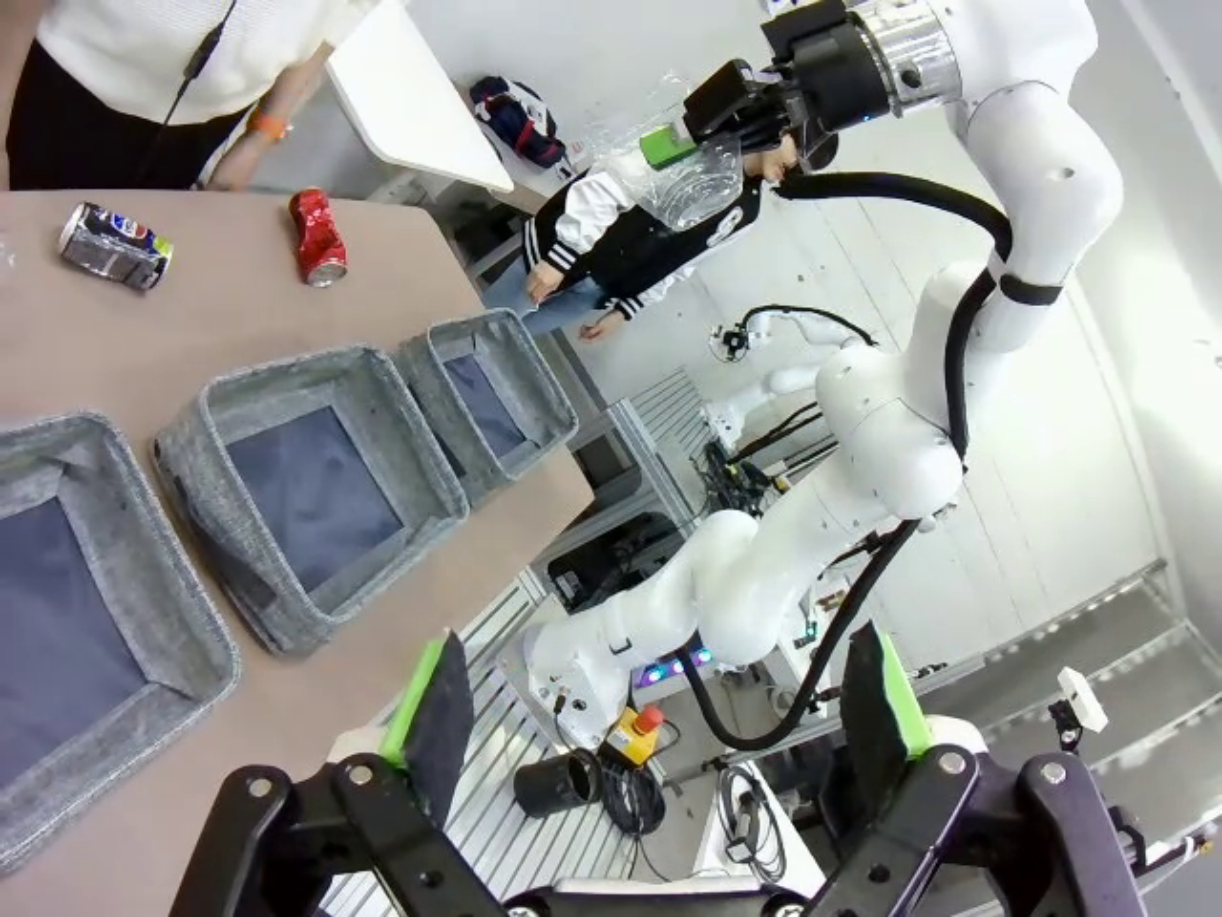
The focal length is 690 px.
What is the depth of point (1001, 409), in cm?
309.9
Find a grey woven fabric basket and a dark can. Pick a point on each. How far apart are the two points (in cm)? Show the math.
Grey woven fabric basket: at (499, 411), depth ≈ 104.0 cm
Dark can: at (104, 243), depth ≈ 46.9 cm
Gap in the image plane ≈ 29.6 cm
Depth gap = 104.0 - 46.9 = 57.1 cm
Total distance = √(gap in the image plane² + depth gap²) = √(29.6² + 57.1²) = 64.3 cm
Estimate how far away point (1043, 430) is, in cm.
304.0
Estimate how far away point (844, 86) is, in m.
0.393
